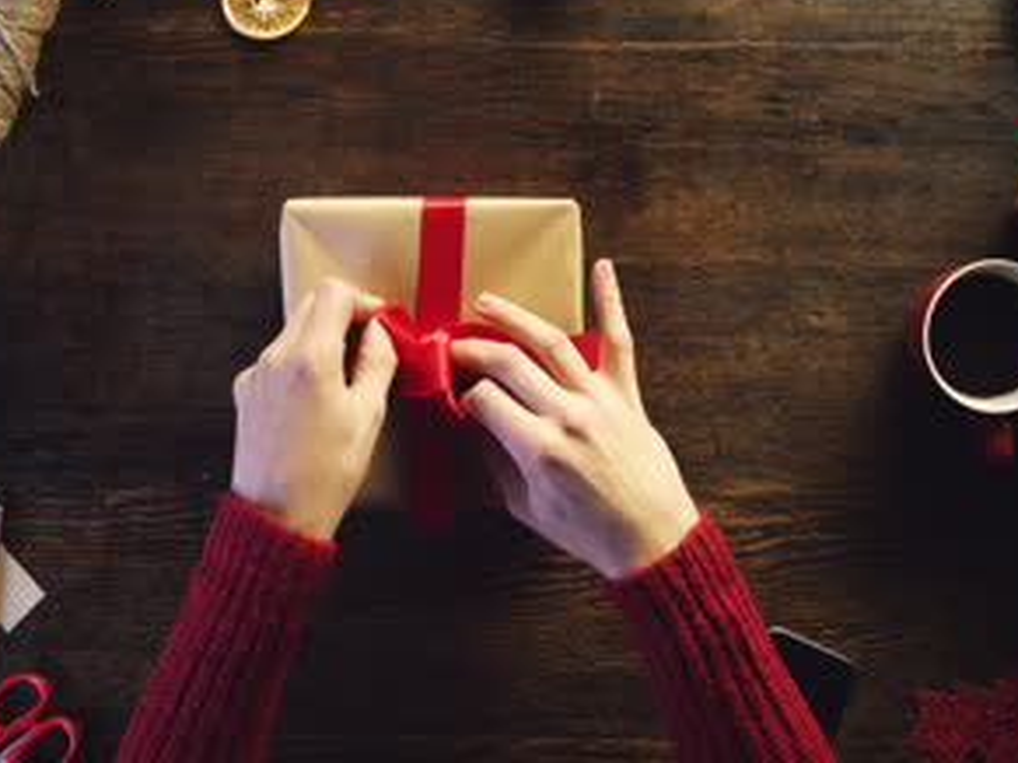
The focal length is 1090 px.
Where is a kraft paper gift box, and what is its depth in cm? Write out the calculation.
Position in the image: (397, 264)
Edge pixels: (288, 313), (578, 246)
Span in the image = sqrt((578 - 288)^2 + (313 - 246)^2) = 298 px
Physical span: about 18.9 cm
Distance = focal length * physical span / span in the image = 1090 * 18.9 / 298 = 69.1 cm
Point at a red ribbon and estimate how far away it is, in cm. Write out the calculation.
Position in the image: (435, 358)
Edge pixels: (435, 530), (449, 197)
Span in the image = sqrt((449 - 435)^2 + (530 - 197)^2) = 333 px
Physical span: about 20.2 cm
Distance = focal length * physical span / span in the image = 1090 * 20.2 / 333 = 66.1 cm
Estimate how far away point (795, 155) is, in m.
0.784
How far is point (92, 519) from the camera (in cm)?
76.6
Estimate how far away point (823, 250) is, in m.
0.780
